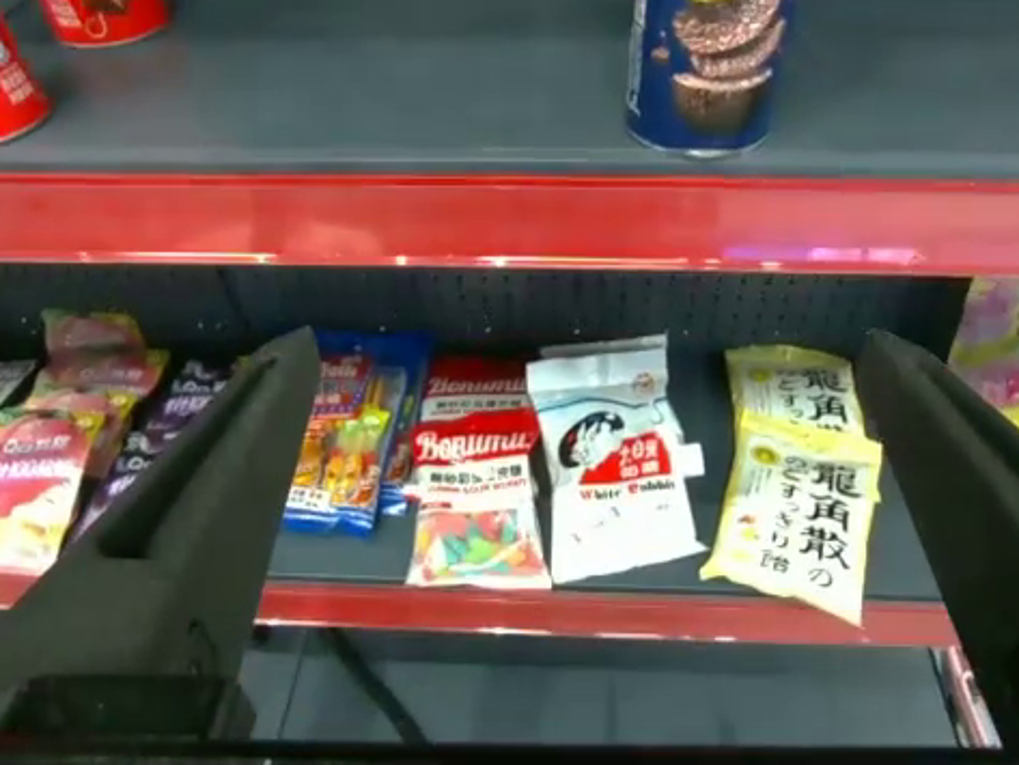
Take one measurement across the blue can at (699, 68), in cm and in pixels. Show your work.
True size ≈ 6.0 cm
Edge pixels: (629, 64), (775, 74)
Apparent size = √((775 - 629)² + (74 - 64)²) = 146 px
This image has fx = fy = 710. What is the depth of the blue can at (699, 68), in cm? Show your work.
Distance = focal length × true size / apparent size = 710 × 6.0 / 146 = 29.2 cm
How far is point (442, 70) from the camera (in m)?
0.384
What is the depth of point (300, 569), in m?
0.633
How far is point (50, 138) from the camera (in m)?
0.337
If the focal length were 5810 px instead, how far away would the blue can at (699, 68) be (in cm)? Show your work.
Distance = focal length × true size / apparent size = 5810 × 6.0 / 146 = 238.8 cm
